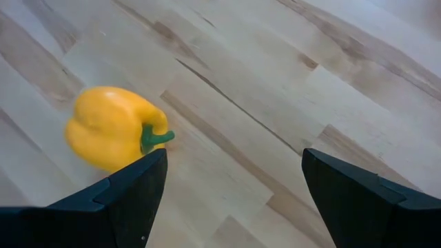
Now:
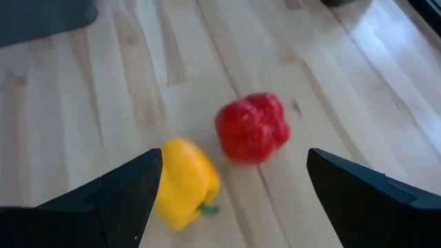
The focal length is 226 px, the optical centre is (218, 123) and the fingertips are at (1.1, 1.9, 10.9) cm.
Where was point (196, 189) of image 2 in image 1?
[123, 123]
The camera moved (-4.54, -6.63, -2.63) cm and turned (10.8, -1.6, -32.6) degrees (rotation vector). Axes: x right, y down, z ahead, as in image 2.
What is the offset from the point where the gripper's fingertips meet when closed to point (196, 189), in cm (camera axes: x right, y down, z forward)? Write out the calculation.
Match in image 1: (123, 123)
Lens distortion: small
With the camera's turn undone = (123, 123) rotated by (-10.8, 1.6, 32.6) degrees = (133, 114)
Parallax in y = 114 − 189 = -75 px
Pixels from centre = 114 − 123 = -9 px
Depth = (focal length × move down − pixels from centre × move ahead) ÷ parallax = (226 × (-6.63) − (-9) × (-2.63)) ÷ (-75) = (-1498.38 − 23.67) ÷ (-75) = -1522.05 ÷ (-75) = 20.3 cm
Right of the camera = (x − centre x) × depth ÷ focal length = (196 − 218) × 20.3 ÷ 226 = -2.0 cm
Down from the camera = (y − centre y) × depth ÷ focal length = (189 − 123) × 20.3 ÷ 226 = 5.9 cm
Offset = (right, down, depth) − fingertips = (-2.0, 5.9, 20.3) − (1.1, 1.9, 10.9) = (-3.1, 4.0, 9.4) cm
Between the fingers? no
